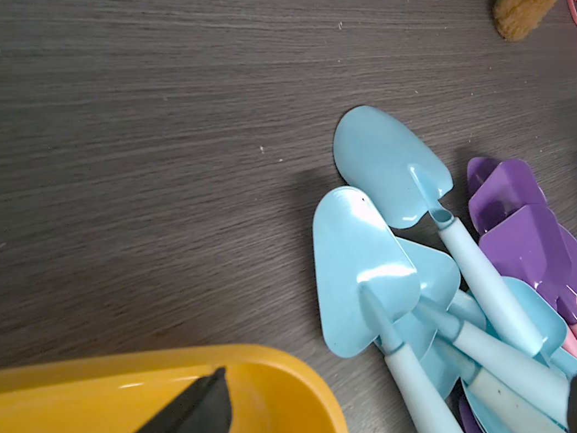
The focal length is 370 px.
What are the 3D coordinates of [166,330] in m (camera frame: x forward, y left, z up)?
(0.203, 0.053, -0.050)

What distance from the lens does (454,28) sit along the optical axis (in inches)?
12.15

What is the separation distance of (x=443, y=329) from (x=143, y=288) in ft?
0.548

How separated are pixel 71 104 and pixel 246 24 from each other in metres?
0.104

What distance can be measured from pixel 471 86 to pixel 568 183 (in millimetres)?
151

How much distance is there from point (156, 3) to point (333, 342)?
0.206 meters

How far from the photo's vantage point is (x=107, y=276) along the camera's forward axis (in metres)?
0.200

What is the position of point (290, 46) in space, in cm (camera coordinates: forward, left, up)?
(25.2, -0.3, 10.8)

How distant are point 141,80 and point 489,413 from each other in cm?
27.7

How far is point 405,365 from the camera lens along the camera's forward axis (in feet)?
0.695

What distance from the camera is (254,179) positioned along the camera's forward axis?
0.229 m

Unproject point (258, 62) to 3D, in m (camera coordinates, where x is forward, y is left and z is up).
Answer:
(0.243, 0.017, 0.092)

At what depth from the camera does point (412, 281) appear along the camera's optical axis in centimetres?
22.3

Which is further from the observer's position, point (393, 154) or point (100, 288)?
point (393, 154)

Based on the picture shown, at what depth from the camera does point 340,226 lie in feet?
0.696

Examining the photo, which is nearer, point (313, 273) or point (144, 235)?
point (144, 235)

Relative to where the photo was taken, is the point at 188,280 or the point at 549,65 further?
the point at 549,65

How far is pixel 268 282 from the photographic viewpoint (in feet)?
0.724

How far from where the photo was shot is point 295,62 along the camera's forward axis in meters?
0.251

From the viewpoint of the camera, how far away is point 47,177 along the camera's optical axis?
0.660 feet

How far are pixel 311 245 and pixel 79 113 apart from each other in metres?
0.130

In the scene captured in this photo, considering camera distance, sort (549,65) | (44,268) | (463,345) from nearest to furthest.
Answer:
(44,268)
(463,345)
(549,65)

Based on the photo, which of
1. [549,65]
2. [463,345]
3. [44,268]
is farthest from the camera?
[549,65]
